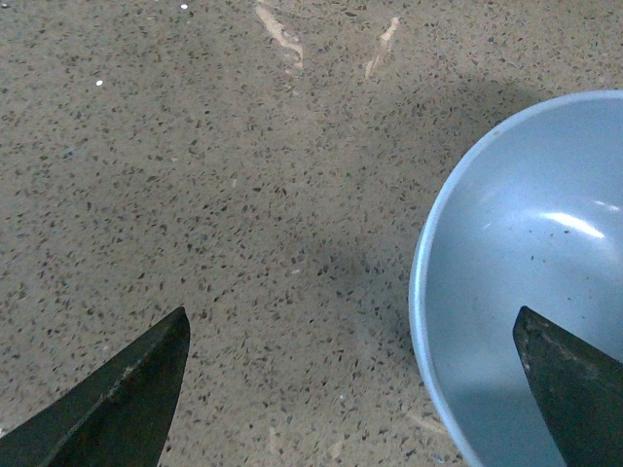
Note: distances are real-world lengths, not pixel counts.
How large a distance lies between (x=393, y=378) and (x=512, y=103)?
13.8 cm

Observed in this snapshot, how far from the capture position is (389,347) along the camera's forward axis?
15.5 centimetres

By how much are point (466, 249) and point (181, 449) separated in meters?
0.137

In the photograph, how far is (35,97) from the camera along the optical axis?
0.171 metres

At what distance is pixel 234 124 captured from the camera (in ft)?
0.565

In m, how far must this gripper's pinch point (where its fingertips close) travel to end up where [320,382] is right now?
0.060

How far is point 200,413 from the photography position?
14.6cm

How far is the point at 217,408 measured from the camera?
0.481 feet

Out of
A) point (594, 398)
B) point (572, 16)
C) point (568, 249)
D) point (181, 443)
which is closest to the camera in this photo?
point (594, 398)

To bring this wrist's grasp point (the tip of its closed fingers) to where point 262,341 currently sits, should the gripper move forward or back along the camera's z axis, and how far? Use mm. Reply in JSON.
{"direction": "forward", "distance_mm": 51}

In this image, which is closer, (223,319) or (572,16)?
(223,319)

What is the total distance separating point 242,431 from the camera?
145mm

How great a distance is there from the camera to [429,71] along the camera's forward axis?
0.603 ft

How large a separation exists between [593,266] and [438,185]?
2.94 inches

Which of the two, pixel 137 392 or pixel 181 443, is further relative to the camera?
pixel 181 443

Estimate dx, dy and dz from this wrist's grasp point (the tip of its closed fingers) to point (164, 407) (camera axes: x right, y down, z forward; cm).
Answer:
(-4.2, 1.6, -1.5)

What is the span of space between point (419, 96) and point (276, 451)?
0.163 m

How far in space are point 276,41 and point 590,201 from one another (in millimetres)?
155

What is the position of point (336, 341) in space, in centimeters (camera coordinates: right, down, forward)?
(1.0, 4.1, 15.4)

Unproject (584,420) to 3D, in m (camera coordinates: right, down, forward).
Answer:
(0.055, 0.036, 0.077)

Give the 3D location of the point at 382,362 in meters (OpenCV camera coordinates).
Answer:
(0.028, 0.049, 0.154)

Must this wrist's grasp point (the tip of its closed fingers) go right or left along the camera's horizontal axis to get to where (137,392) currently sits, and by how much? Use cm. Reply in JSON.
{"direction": "left", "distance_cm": 4.3}

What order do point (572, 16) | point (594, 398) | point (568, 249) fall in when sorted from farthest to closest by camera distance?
point (572, 16)
point (568, 249)
point (594, 398)

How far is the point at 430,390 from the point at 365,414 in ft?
0.196

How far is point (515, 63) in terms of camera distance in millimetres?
187

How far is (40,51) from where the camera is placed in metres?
0.176

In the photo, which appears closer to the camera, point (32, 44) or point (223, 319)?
point (223, 319)
